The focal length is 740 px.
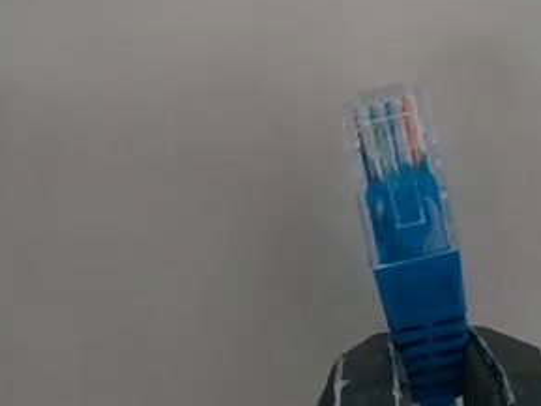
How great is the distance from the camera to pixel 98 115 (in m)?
0.111

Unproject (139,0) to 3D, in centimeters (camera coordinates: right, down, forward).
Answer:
(-1.9, -2.9, 11.3)

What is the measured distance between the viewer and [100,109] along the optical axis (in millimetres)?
112

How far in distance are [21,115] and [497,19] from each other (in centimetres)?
7.0

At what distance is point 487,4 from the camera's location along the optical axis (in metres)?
0.109

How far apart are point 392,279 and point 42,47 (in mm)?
62

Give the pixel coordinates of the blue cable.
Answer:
(409,229)

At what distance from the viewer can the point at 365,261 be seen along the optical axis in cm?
10.6

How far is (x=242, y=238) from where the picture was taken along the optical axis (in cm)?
10.8

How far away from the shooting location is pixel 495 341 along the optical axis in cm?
8.7

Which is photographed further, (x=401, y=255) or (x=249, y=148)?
(x=249, y=148)

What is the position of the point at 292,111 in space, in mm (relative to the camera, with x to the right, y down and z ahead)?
(4, -13, 109)

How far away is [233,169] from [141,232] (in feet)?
0.052

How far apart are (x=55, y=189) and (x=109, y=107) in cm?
1.4

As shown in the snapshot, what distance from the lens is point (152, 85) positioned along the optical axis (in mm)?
111

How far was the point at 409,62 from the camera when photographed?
0.109m
